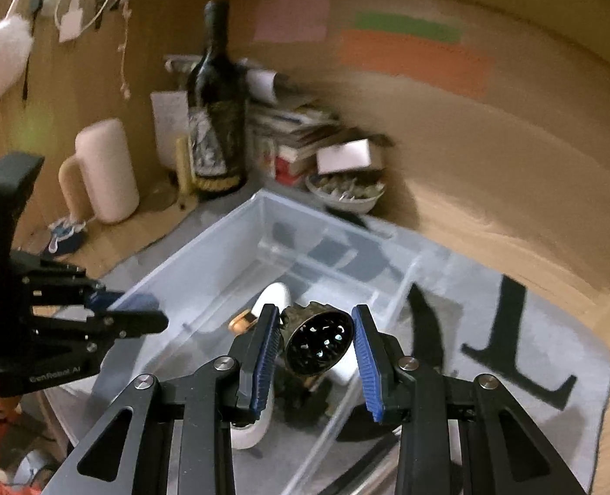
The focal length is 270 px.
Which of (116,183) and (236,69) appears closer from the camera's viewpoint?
(236,69)

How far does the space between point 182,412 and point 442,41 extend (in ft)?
1.332

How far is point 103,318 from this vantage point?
12.8 cm

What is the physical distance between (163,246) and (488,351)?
390 mm

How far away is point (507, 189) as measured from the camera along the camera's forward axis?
27.9cm

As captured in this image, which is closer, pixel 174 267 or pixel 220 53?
pixel 174 267

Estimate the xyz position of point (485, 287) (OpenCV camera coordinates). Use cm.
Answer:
(22.0, 5.0, 27.3)

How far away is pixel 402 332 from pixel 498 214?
0.748 ft

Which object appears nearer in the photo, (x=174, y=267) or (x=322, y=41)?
(x=174, y=267)

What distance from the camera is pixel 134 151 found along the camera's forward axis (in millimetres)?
372

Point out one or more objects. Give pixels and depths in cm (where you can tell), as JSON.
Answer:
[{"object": "cream mug", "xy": [102, 168], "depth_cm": 28.8}, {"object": "metal rod", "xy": [363, 494]}]

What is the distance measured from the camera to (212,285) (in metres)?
0.245

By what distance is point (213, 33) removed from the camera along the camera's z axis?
220mm

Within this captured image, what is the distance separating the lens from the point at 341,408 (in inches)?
4.59

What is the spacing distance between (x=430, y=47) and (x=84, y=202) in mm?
549

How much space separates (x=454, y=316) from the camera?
248 millimetres

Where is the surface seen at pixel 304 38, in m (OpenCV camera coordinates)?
(-0.004, -0.330, 0.330)

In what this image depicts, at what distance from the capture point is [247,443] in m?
0.130
